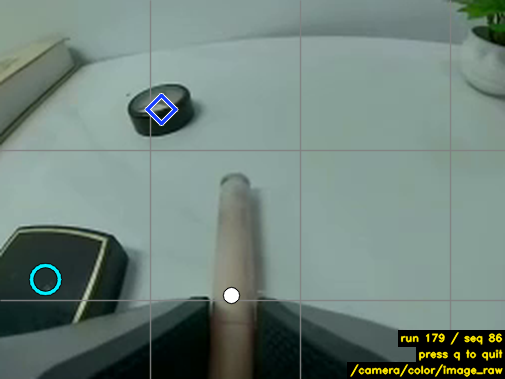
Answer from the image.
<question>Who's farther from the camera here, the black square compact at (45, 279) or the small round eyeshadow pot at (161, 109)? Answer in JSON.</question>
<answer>{"answer": "small round eyeshadow pot"}</answer>
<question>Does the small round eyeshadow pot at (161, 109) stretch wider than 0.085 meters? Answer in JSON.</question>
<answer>{"answer": false}</answer>
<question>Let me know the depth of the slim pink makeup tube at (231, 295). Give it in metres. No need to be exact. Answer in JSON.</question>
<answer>{"answer_m": 0.11}</answer>
